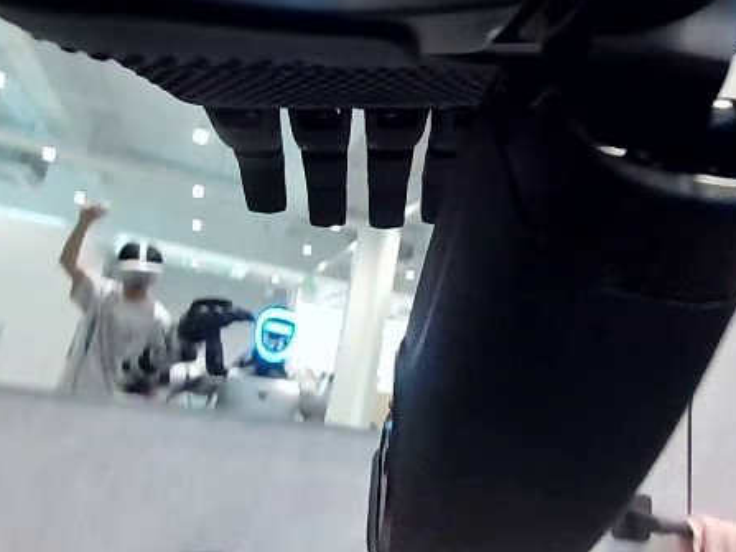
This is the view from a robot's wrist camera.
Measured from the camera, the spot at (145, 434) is nineteen inches away.
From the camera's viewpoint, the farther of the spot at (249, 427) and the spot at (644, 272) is the spot at (249, 427).
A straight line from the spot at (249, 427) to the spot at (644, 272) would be twenty inches long.
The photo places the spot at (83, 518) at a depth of eighteen inches.
